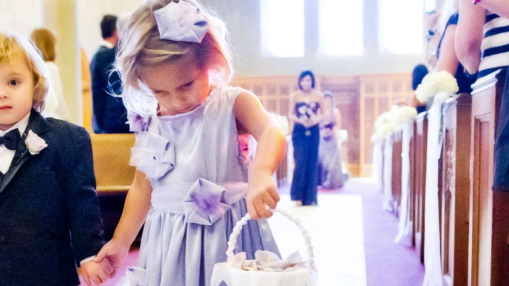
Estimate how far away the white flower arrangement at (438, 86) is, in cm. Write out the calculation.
Edge pixels: (415, 93), (455, 78)
Real size ≈ 22.8 cm
Size in pixels = √((455 - 415)² + (93 - 78)²) = 43 px
Focal length ≈ 830 px
Depth = focal length × real size / size in pixels = 830 × 22.8 / 43 = 440.1 cm
